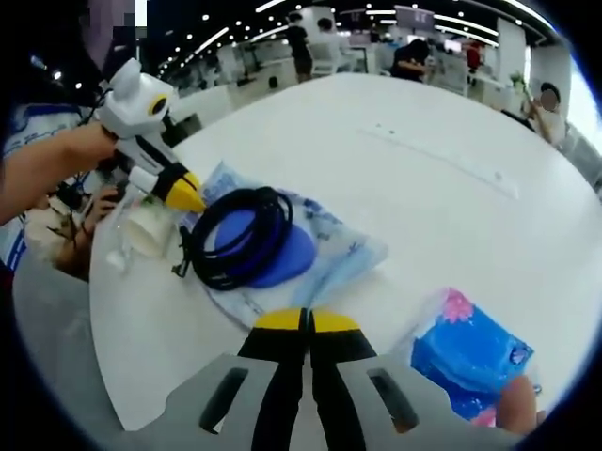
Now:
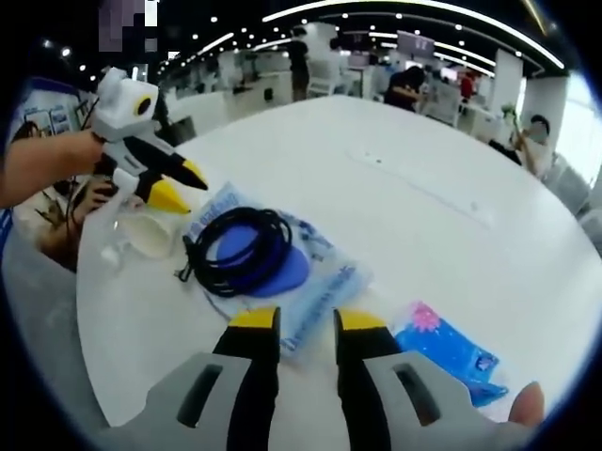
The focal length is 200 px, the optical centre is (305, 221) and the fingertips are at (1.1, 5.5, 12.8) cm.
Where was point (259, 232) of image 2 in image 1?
[256, 214]
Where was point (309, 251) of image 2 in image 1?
[315, 230]
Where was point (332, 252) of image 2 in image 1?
[339, 228]
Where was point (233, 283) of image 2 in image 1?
[231, 274]
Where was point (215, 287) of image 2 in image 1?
[214, 281]
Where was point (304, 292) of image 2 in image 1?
[310, 277]
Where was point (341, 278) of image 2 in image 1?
[351, 257]
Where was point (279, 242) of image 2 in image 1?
[279, 222]
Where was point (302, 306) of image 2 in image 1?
[308, 294]
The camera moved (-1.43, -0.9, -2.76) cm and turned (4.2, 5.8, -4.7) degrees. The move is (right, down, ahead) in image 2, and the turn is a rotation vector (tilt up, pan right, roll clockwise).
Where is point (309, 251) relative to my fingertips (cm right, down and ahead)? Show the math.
Same point in image 1: (315, 230)
Lens distortion: small
Corrected for the turn = (315, 230) rotated by (-4.2, -5.8, 4.7) degrees = (293, 245)
Parallax in x = 293 - 309 = -16 px
Pixels from centre = 293 - 305 = -12 px
Depth = (focal length * move right - pixels from centre * move ahead) / parallax = (200 * (-1.43) - (-12) * (-2.76)) / (-16) = (-286 - 33.12) / (-16) = -319.12 / (-16) = 19.9 cm
Right of the camera = (x - centre x) * depth / focal length = (309 - 305) * 19.9 / 200 = 0.4 cm
Down from the camera = (y - centre y) * depth / focal length = (251 - 221) * 19.9 / 200 = 3.0 cm
Offset = (right, down, depth) - fingertips = (0.4, 3.0, 19.9) - (1.1, 5.5, 12.8) = (-0.7, -2.5, 7.1) cm
Between the fingers? no
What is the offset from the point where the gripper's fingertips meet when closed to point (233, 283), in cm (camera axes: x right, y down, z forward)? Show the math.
Same point in image 1: (231, 274)
Lens distortion: small
Corrected for the turn = (231, 274) rotated by (-4.2, -5.8, 4.7) degrees = (200, 285)
Parallax in x = 200 - 233 = -33 px
Pixels from centre = 200 - 305 = -105 px
Depth = (focal length * move right - pixels from centre * move ahead) / parallax = (200 * (-1.43) - (-105) * (-2.76)) / (-33) = (-286 - 289.8) / (-33) = -575.8 / (-33) = 17.4 cm
Right of the camera ~ -6.8 cm
Down from the camera ~ 5.8 cm
Offset = (right, down, depth) - fingertips = (-6.8, 5.8, 17.4) - (1.1, 5.5, 12.8) = (-7.9, 0.3, 4.6) cm
Between the fingers? no
